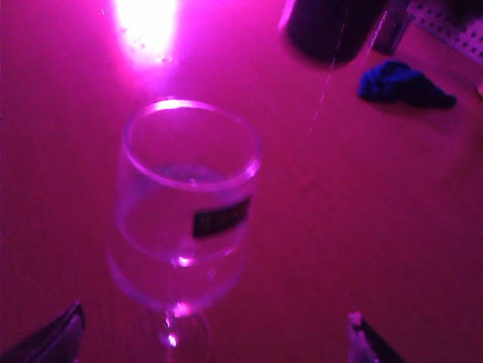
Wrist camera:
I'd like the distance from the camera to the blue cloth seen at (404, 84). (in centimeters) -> 68.4
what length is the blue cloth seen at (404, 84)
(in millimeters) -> 162
